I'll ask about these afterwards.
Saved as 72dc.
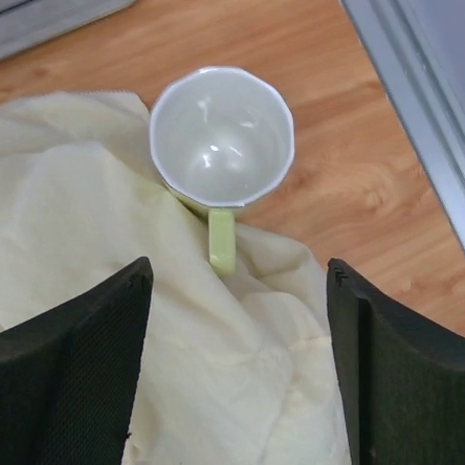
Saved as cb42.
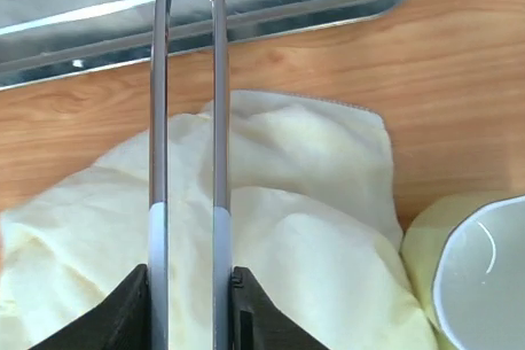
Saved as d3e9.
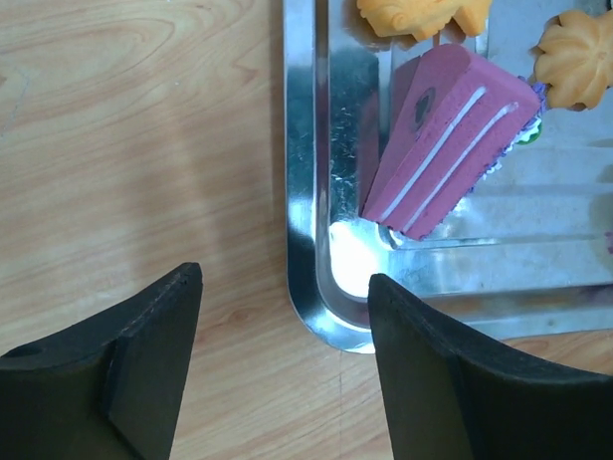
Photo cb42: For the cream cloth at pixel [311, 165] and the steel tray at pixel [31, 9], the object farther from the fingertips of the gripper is the steel tray.
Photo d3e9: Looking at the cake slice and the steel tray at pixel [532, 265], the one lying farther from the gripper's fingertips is the steel tray.
